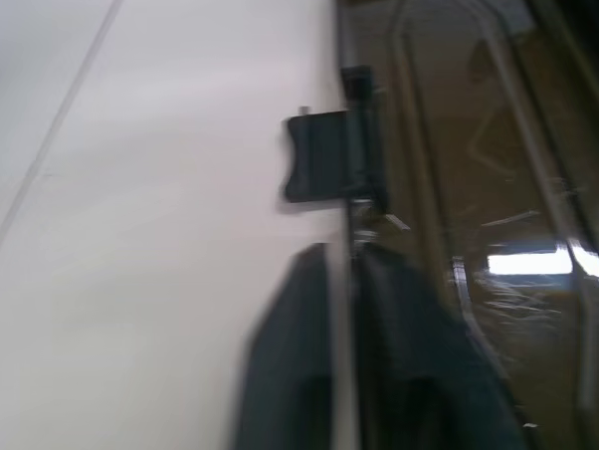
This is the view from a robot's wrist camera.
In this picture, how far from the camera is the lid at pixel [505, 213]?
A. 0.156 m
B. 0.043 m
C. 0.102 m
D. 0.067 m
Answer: C.
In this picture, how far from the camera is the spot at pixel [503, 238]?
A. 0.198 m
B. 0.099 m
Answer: B.
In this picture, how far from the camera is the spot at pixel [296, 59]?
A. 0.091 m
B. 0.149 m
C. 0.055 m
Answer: B.
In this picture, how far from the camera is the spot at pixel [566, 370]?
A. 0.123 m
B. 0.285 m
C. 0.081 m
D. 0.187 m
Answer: C.
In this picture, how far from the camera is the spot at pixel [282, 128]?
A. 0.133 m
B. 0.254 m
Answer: A.
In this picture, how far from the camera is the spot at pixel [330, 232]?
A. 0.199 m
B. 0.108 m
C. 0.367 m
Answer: B.
